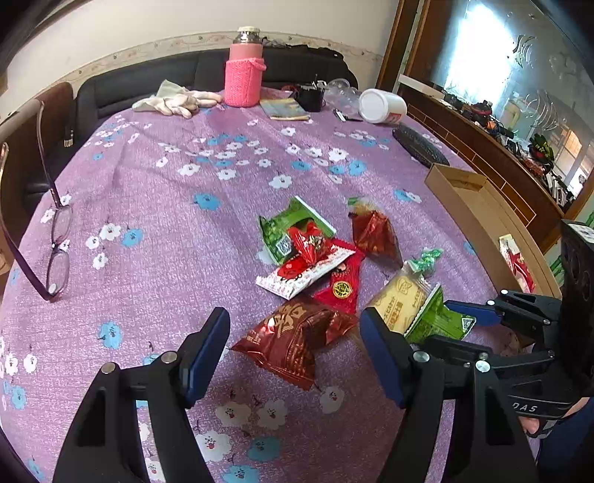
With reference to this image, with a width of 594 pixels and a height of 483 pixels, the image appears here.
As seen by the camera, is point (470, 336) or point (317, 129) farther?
point (317, 129)

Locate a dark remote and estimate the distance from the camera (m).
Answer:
(420, 149), 0.359 m

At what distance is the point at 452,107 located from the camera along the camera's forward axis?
82.5cm

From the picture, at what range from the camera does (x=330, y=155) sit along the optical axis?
0.954ft

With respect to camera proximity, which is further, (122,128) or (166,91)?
(166,91)

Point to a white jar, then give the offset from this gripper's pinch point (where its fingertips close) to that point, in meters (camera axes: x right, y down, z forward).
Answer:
(382, 106), offset (0.195, -0.354, 0.277)

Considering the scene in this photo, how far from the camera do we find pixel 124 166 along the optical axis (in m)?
0.231

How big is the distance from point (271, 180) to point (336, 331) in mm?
180

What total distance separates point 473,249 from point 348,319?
0.783ft

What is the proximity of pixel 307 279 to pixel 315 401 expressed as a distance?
8.2 cm

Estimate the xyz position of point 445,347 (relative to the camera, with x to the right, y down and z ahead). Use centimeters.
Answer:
(10.7, 6.9, 12.6)

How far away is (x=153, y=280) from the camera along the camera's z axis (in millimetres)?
155

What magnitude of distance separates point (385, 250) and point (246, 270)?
113mm

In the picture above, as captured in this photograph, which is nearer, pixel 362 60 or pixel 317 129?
pixel 317 129

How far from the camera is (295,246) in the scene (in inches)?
6.35

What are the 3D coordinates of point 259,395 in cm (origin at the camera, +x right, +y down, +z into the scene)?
(-2.2, 9.1, 12.0)

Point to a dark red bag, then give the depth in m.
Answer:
(293, 338), 0.117 m

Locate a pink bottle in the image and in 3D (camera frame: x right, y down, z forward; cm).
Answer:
(243, 78), at (-10.3, -34.3, 35.5)

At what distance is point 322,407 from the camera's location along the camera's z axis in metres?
0.121

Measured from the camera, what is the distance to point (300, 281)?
15.2 centimetres

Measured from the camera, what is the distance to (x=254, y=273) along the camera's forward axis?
6.90 inches
